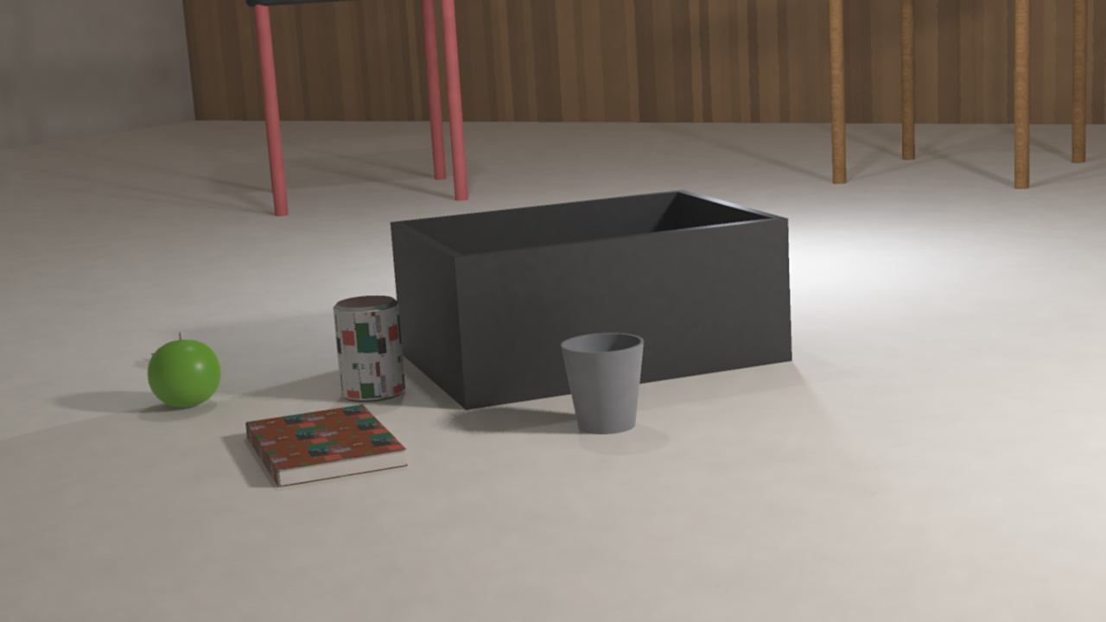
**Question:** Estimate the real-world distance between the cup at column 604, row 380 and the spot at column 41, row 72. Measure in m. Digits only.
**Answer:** 4.17

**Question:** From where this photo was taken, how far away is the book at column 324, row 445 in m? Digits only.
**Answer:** 1.55

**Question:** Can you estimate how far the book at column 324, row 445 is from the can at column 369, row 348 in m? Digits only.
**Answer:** 0.22

